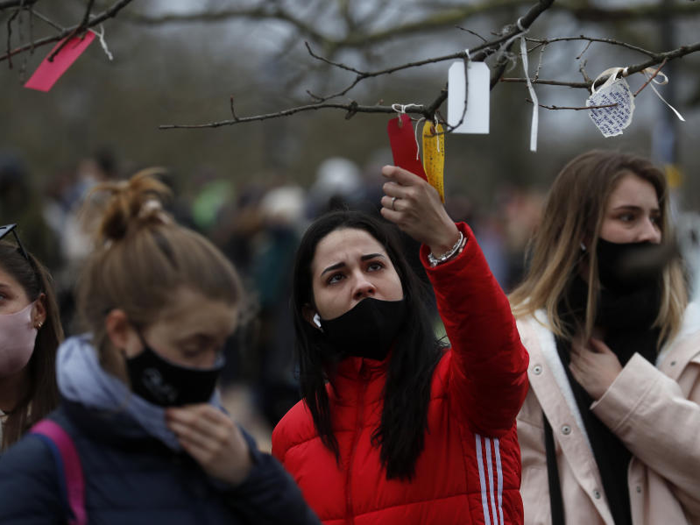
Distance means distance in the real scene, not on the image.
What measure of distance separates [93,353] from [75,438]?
0.62ft

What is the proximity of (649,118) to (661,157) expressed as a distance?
105 feet

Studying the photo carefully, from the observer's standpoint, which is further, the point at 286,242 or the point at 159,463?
the point at 286,242

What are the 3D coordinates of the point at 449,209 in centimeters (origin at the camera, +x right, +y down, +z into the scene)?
(95, -50, 1892)

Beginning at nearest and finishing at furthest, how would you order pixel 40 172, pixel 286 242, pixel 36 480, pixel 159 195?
pixel 36 480 < pixel 159 195 < pixel 286 242 < pixel 40 172

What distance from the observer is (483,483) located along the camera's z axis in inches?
209

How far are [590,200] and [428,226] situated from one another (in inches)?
89.7

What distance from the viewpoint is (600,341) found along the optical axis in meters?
6.95

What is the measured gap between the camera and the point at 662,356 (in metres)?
6.77

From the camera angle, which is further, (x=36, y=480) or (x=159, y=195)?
(x=159, y=195)

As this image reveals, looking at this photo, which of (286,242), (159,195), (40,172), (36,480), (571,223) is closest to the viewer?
(36,480)

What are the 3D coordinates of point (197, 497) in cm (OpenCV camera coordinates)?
(-31, 48, 410)

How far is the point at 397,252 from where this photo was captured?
5.84 m

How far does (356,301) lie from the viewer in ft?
18.0

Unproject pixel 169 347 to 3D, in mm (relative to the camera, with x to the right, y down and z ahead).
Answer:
(-369, 174, 4082)

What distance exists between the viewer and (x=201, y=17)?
36.4 ft

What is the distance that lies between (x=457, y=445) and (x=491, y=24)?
69.5 ft

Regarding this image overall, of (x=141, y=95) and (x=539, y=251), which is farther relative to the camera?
(x=141, y=95)

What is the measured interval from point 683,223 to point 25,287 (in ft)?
6.06

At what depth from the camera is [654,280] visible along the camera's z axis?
6887mm

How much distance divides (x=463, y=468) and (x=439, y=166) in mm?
862

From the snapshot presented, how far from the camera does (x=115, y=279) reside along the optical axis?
4195mm

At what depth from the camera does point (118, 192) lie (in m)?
4.41
